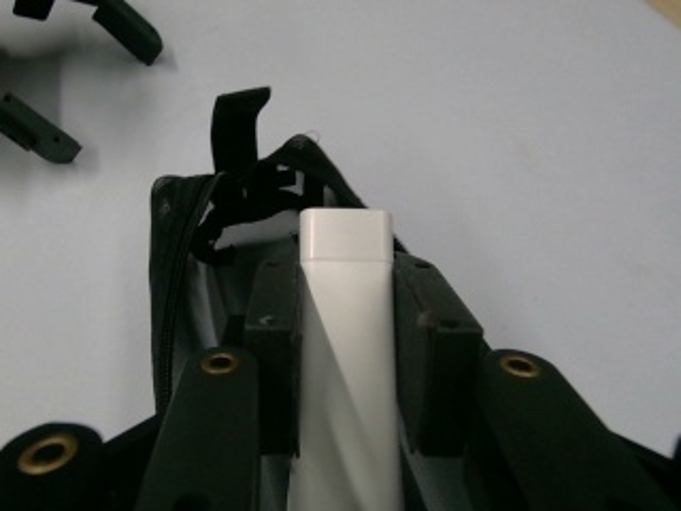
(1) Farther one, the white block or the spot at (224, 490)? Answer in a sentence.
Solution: When the white block and the spot at (224, 490) are compared by camera distance, the farther is the white block.
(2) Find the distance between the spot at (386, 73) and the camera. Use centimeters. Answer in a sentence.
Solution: The range from the camera to the spot at (386, 73) is 28.5 cm.
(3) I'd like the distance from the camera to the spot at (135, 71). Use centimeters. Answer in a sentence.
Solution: From the lens, the spot at (135, 71) is about 27.9 cm away.
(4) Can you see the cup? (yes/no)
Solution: No
